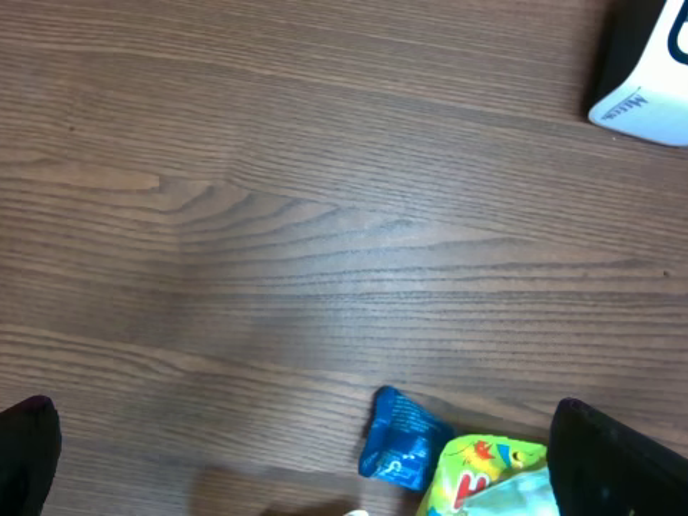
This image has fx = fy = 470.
Which way to the blue packet near (409, 436) from the tool tip, left or right? Reply in plain English.

Right, I think.

What's the along-axis gap between the gripper tips and the blue packet near (409, 436), in cm? Reply in plain English.

Around 15.7 centimeters to go.

vertical gripper-frame offset to the blue packet near (409, 436), in cm? Reply in plain English.

Move 17.1 centimeters down.

